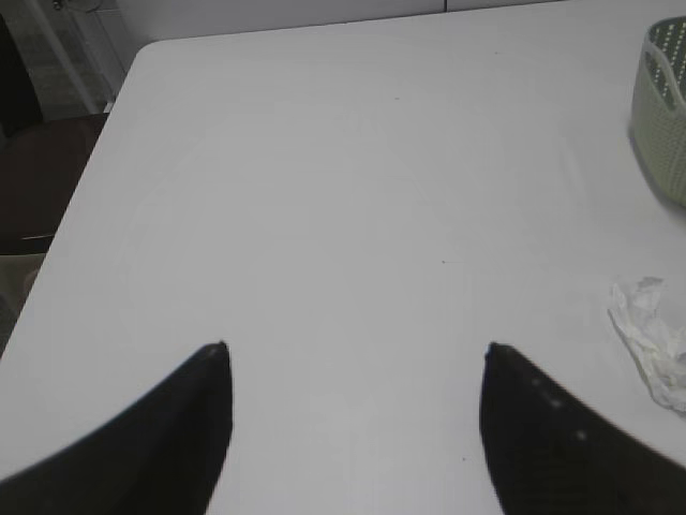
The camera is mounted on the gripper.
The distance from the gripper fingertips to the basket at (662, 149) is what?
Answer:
33.1cm
